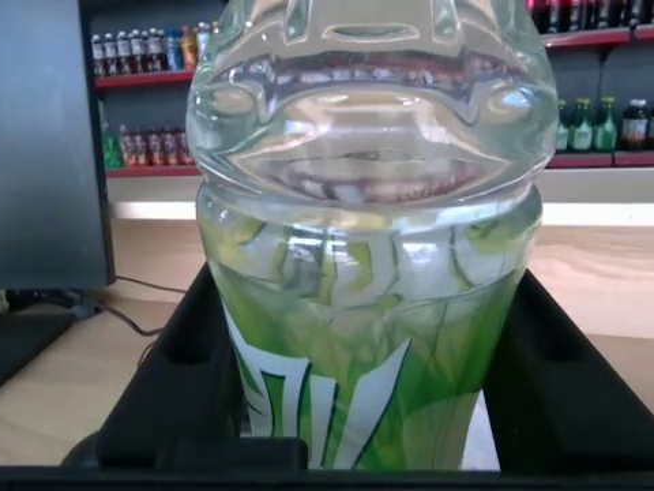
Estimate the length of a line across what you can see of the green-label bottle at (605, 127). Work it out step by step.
True span ≈ 19.6 cm
Endpoints: (605, 97), (605, 152)
Apparent span = 152 − 97 = 55 px
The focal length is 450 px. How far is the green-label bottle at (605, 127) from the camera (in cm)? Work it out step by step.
Distance from the camera = focal length × true span / apparent span = 450 × 19.6 / 55 = 160.4 cm
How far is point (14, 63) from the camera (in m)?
0.40
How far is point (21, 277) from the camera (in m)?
0.43
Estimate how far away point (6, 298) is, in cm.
59.8
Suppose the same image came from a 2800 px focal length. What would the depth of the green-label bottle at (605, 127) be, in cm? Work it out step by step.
Distance from the camera = focal length × true span / apparent span = 2800 × 19.6 / 55 = 997.8 cm
